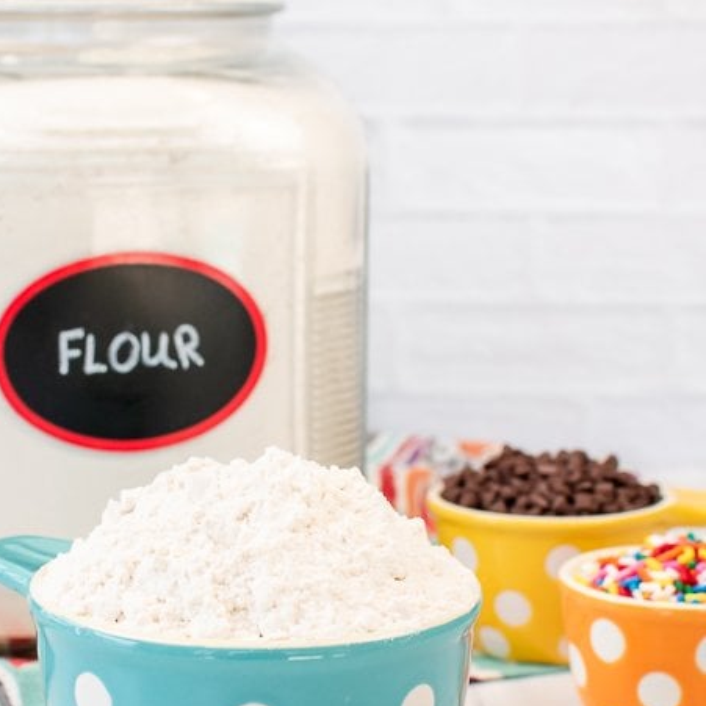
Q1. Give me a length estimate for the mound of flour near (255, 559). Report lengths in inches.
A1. 4.2

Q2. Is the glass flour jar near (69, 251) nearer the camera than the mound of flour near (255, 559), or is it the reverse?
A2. mound of flour

